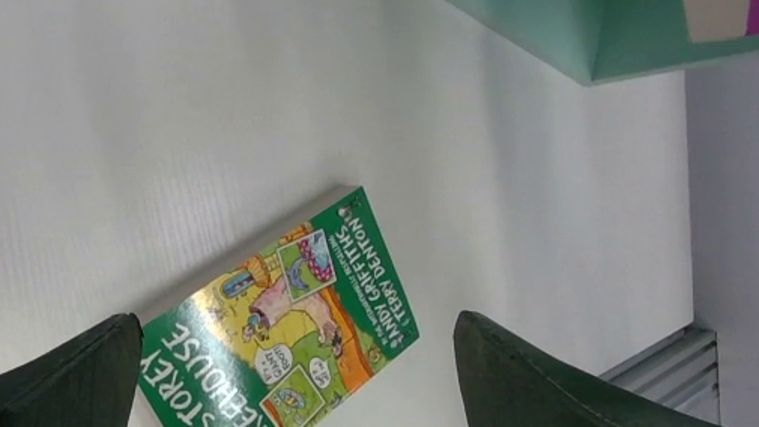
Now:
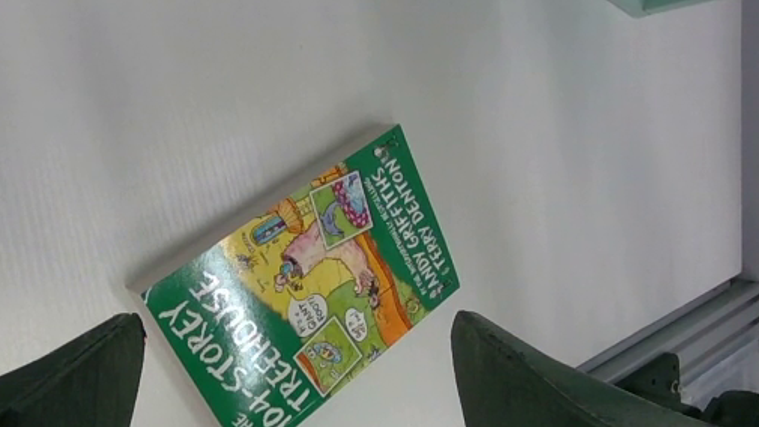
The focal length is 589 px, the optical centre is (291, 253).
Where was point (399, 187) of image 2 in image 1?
[361, 244]
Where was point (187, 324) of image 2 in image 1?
[158, 372]
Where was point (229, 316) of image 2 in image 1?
[198, 365]
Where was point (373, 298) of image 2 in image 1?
[336, 347]
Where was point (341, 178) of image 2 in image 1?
[307, 236]
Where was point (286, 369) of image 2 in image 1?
[252, 414]
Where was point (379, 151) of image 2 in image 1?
[343, 211]
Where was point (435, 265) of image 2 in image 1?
[395, 316]
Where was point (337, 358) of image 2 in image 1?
[301, 404]
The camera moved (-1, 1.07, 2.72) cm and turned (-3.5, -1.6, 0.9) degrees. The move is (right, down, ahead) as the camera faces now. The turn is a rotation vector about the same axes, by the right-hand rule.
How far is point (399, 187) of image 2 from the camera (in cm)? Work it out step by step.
Same point in image 1: (361, 244)
Lens distortion: small
With the camera's turn undone = (361, 244) rotated by (3.5, 1.6, -0.9) degrees = (378, 207)
Parallax in x = 378 - 399 = -21 px
Pixels from centre = 378 - 291 = 87 px
Depth = (focal length * move right - pixels from centre * move ahead) / parallax = (589 * (-1) - 87 * 2.72) / (-21) = (-589 - 236.64) / (-21) = -825.64 / (-21) = 39.3 cm
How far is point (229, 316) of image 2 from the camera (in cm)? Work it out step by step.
Same point in image 1: (198, 365)
Lens distortion: small
With the camera's turn undone = (198, 365) rotated by (3.5, 1.6, -0.9) degrees = (217, 329)
Parallax in y = 329 - 316 = 13 px
Pixels from centre = 329 - 253 = 76 px
Depth = (focal length * move down - pixels from centre * move ahead) / parallax = (589 * 1.07 - 76 * 2.72) / 13 = (630.23 - 206.72) / 13 = 423.51 / 13 = 32.6 cm
